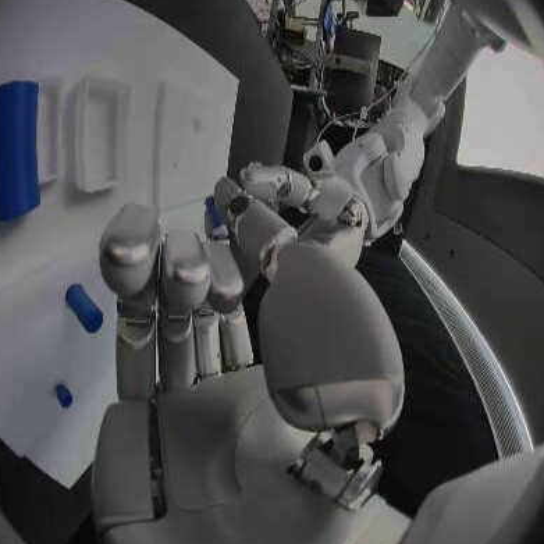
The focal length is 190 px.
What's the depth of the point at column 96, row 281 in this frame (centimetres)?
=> 12.1 centimetres
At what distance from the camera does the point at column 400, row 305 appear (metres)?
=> 1.761 metres
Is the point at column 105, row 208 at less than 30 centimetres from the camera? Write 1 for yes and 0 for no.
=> 1
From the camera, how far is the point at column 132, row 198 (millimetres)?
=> 141 millimetres
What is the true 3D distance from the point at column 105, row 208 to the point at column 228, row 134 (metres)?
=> 0.217 metres
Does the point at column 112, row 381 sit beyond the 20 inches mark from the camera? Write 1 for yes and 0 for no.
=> 0
